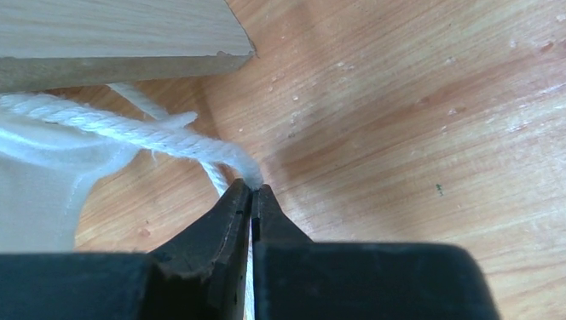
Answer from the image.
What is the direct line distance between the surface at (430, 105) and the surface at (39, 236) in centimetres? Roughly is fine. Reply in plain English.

Best guess: 15 centimetres.

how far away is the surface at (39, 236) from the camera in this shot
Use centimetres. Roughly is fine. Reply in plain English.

I'd say 13 centimetres.

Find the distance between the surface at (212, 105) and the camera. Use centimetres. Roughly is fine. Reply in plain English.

Approximately 17 centimetres.

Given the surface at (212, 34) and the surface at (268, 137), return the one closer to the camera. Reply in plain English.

The surface at (212, 34) is closer to the camera.

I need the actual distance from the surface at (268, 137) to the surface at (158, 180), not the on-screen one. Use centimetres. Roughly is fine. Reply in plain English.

Best guess: 7 centimetres.

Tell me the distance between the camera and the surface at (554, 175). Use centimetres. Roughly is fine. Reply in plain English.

Looks like 12 centimetres.

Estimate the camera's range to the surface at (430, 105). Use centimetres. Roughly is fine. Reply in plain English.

It's about 13 centimetres away.

